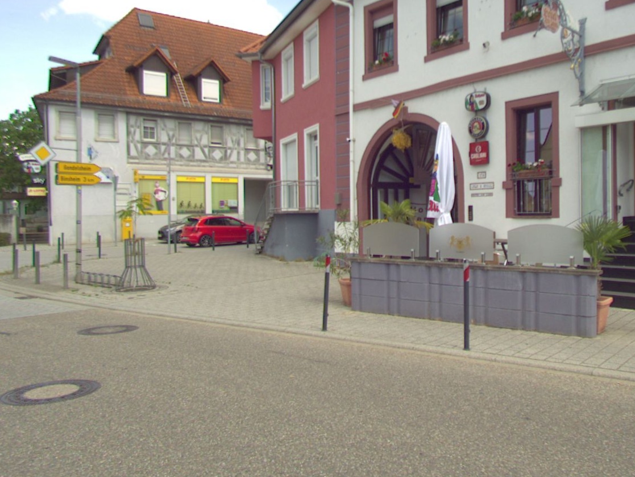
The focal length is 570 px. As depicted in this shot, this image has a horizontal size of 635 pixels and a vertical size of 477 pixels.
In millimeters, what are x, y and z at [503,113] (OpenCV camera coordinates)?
(4033, -2625, 11846)

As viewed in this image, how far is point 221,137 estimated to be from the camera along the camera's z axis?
36.1m

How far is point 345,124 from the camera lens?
1596 cm

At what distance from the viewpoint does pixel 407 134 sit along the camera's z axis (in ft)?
46.5

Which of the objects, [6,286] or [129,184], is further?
[129,184]

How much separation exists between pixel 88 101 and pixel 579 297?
99.7 feet

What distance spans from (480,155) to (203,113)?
25.7 m

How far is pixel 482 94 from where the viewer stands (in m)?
12.0

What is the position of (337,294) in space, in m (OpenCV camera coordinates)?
(0.39, 1.00, 10.54)

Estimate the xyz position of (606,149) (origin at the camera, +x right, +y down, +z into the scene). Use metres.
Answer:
(5.44, -1.60, 10.08)

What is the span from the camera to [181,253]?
910 inches

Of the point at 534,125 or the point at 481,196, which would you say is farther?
the point at 481,196

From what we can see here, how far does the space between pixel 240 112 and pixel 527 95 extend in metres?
27.4

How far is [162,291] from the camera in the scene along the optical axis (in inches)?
472

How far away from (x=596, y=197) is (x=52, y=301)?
10.5 metres

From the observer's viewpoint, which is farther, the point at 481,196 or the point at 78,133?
the point at 78,133

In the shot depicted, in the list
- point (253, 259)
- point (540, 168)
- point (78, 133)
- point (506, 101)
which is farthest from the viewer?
point (78, 133)

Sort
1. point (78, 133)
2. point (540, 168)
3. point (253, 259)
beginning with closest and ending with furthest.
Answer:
point (540, 168), point (253, 259), point (78, 133)

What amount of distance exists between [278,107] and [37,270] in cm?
974

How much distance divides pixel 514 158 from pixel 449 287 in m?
5.04

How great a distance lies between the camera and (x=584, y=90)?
33.9 ft

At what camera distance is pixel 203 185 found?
116 feet

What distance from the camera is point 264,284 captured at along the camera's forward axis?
12410 millimetres
